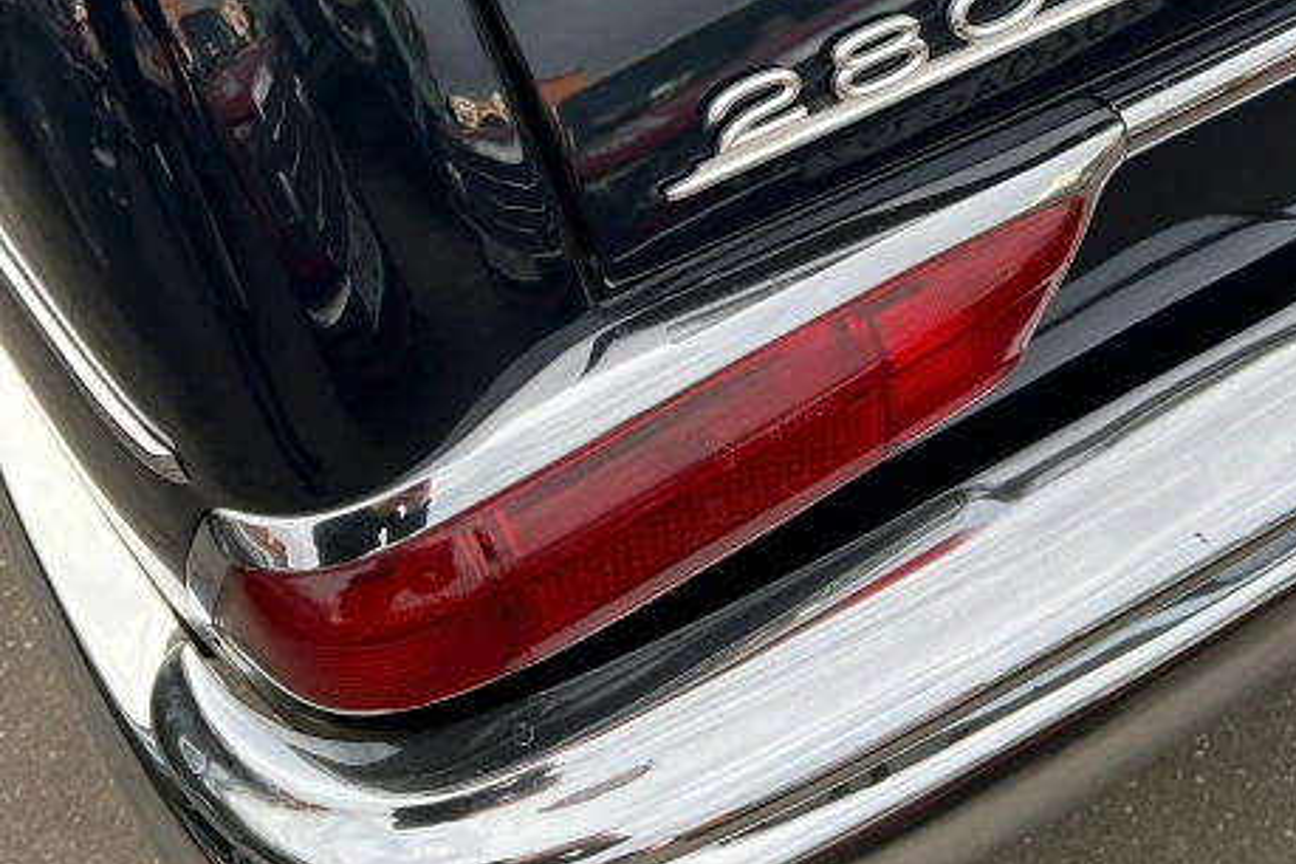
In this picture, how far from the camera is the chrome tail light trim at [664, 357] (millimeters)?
940 millimeters or so.
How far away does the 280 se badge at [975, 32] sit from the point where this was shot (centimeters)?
Around 95 centimeters.
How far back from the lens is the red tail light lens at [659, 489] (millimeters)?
964 millimeters or so.
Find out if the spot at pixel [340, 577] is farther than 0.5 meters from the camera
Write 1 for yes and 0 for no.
1
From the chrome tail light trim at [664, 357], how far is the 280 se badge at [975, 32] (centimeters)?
Roughly 16 centimeters.
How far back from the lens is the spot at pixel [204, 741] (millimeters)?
The spot at pixel [204, 741] sits about 1056 millimeters away.
